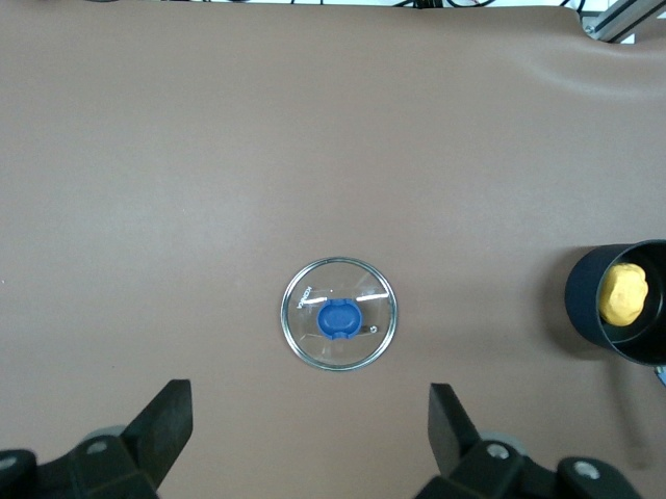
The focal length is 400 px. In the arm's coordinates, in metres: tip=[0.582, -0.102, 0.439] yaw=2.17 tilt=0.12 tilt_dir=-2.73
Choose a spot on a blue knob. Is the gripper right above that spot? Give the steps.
Blue knob: at (338, 317)
Where the gripper would land: (323, 308)
Gap right in the picture ~ 0.021 m
Gap up in the picture ~ -0.013 m
Picture right, in the arm's axes = (cos(yaw), sin(yaw)) = (cos(2.17), sin(2.17)) = (-0.564, 0.826)
Picture up, in the arm's axes = (-sin(yaw), cos(yaw)) = (-0.826, -0.564)
Move = gap right * picture right + gap up * picture up = 0.021 * (-0.564, 0.826) + (-0.013) * (-0.826, -0.564) = (-0.001, 0.025) m
New position = tip + move = (0.582, -0.102) + (-0.001, 0.025) = (0.581, -0.077) m
Length of the move = sqrt((-0.001)**2 + 0.025**2) = 0.025 m
Lined up (within 0.02 m)? 0.025 >= 0.02, so no
